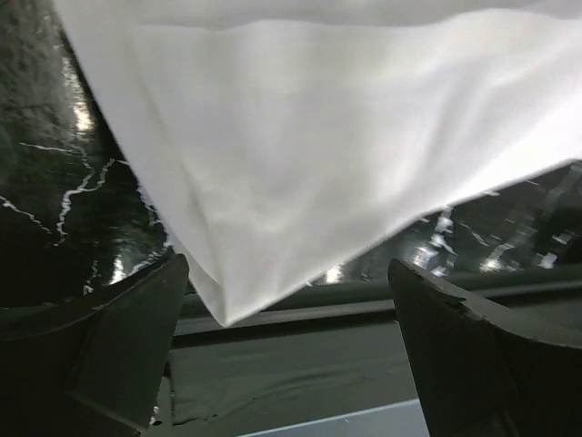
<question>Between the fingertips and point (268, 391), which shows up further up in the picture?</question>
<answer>the fingertips</answer>
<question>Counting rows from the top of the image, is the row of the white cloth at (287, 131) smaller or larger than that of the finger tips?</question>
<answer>smaller</answer>
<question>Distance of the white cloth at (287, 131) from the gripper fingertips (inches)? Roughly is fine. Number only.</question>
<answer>2</answer>
